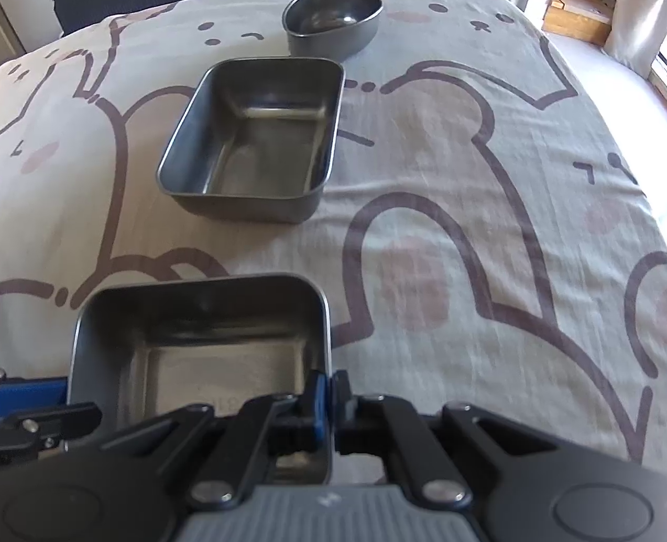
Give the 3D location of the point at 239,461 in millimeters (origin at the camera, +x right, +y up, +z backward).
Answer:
(-17, -34, -63)

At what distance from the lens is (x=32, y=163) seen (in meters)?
0.29

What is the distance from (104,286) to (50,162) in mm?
170

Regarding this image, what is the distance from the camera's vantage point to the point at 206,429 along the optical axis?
3.12 inches

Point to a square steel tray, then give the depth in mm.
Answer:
(203,343), 198 mm

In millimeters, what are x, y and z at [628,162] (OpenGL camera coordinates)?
(276, 105, -277)

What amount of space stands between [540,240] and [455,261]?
7.0 cm

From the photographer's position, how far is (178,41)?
0.36m

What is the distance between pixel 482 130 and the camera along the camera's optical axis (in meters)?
0.29

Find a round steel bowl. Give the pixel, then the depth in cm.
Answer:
[333,21], 34.2 cm

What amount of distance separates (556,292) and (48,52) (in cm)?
68.7

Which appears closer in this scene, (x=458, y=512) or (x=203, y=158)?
(x=458, y=512)

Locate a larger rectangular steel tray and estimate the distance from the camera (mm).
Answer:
(254,143), 282 mm

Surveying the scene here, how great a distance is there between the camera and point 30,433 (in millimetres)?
111

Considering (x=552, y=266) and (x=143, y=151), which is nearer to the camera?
(x=552, y=266)

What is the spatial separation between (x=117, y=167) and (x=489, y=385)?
0.32 m

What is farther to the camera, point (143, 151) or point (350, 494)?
point (143, 151)

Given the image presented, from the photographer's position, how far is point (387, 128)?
11.32 inches

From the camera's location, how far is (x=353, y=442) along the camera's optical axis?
0.304 feet

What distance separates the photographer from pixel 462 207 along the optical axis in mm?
255
